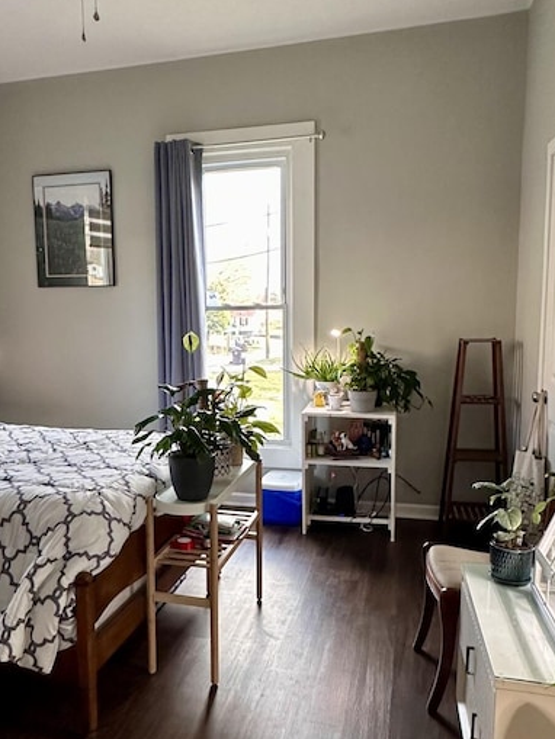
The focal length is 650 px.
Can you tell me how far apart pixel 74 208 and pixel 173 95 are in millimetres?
1027

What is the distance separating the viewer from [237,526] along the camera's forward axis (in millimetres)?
2740

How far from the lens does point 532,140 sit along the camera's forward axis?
3766 mm

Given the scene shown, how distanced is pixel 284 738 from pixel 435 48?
378cm

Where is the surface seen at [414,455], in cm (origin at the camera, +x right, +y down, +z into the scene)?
(87, 56, 428)

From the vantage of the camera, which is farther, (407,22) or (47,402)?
(47,402)

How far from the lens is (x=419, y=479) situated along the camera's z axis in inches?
169

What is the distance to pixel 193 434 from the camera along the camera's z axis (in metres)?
2.28

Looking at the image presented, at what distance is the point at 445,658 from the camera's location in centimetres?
220

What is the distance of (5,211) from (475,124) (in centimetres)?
324

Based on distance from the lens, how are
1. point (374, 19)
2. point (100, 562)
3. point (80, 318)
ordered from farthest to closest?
point (80, 318) > point (374, 19) > point (100, 562)

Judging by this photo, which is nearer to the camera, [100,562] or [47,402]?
[100,562]

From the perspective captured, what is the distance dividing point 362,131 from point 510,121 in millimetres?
840

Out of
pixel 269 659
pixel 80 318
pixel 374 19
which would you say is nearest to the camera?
pixel 269 659

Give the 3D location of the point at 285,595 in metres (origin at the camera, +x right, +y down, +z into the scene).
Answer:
(0.03, 1.10, 3.13)

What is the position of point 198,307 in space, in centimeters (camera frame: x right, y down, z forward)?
(-54, -42, 435)

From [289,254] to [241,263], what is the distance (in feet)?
1.10

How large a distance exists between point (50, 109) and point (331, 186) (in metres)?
2.09

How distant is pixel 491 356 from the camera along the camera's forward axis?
13.5 ft

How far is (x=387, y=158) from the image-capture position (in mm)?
4180

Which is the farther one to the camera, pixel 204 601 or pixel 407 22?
pixel 407 22

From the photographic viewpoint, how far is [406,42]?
13.4 feet

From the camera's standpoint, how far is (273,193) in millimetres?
4369
